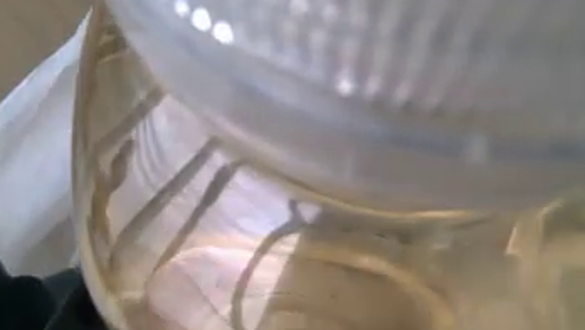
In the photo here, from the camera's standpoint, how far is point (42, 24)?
0.486m

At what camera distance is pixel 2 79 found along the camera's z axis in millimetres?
450

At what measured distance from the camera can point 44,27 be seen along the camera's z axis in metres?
0.483

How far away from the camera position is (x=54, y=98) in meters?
0.318

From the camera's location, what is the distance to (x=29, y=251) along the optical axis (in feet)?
1.111

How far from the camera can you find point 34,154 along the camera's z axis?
0.324 m

